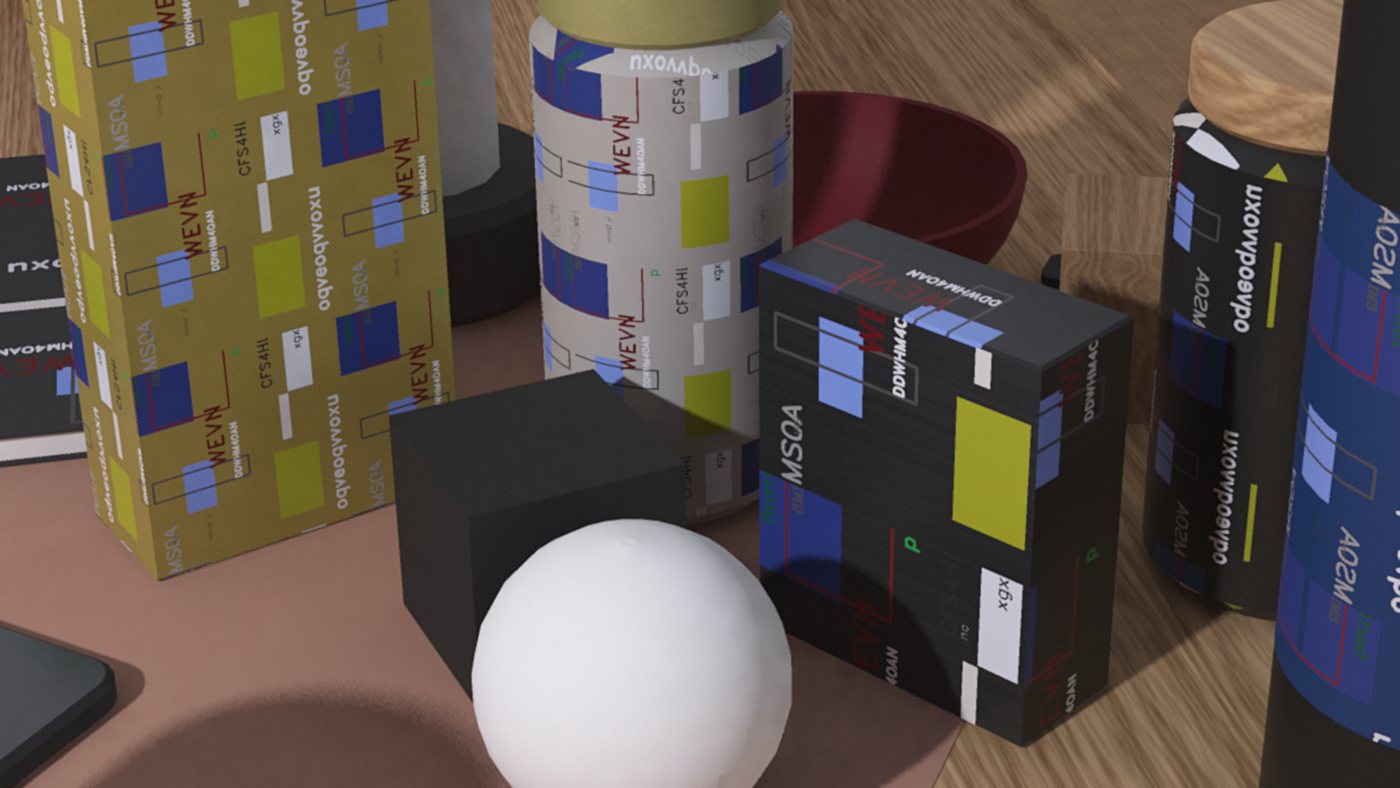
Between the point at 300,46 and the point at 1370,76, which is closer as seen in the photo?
the point at 1370,76

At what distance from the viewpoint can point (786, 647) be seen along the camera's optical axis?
53.8cm

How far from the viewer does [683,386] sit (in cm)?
63.7

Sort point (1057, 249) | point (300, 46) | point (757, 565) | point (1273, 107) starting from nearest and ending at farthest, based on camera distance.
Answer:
point (1273, 107), point (300, 46), point (757, 565), point (1057, 249)

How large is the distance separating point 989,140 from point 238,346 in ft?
0.849

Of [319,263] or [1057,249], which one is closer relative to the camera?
[319,263]

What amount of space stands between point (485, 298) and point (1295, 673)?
310 mm

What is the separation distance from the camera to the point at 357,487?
66.4 centimetres

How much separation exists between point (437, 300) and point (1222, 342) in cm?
19.7

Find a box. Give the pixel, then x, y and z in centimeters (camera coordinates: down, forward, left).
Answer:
[942, 473], at (1.7, 56.1, -5.2)

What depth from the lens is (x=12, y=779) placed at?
56.5 centimetres

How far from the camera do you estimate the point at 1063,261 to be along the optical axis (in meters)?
0.686

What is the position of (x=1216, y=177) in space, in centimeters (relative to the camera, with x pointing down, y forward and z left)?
(-4.8, 57.4, -11.4)

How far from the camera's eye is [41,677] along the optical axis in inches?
23.25

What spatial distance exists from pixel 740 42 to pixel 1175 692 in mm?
181

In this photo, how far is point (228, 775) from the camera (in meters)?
0.570

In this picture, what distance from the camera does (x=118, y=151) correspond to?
589 mm

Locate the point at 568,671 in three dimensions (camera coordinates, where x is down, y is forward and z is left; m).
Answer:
(0.055, 0.511, 0.026)
